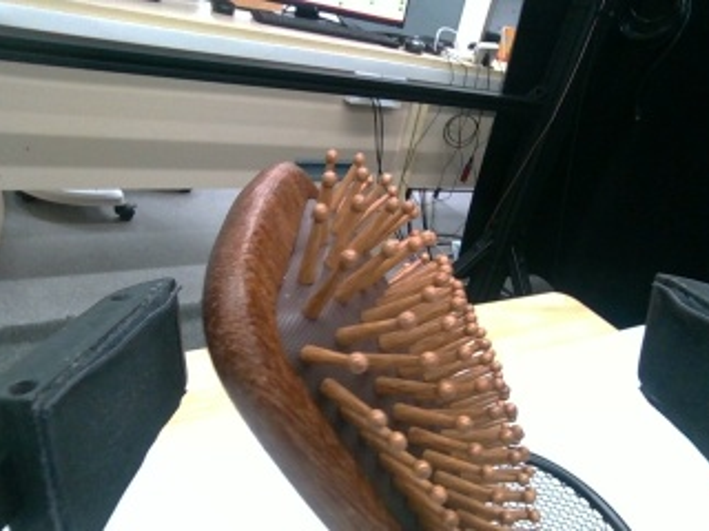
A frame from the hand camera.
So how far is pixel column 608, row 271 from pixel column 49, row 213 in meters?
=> 1.81 m
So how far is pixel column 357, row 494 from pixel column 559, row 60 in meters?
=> 1.36 m
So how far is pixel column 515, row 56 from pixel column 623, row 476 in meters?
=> 1.14 m
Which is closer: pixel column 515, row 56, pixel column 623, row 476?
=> pixel column 623, row 476
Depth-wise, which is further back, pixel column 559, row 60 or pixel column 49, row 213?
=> pixel column 49, row 213
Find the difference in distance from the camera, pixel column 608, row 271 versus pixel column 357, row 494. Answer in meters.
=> 1.32 m
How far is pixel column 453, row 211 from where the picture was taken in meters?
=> 2.07 m
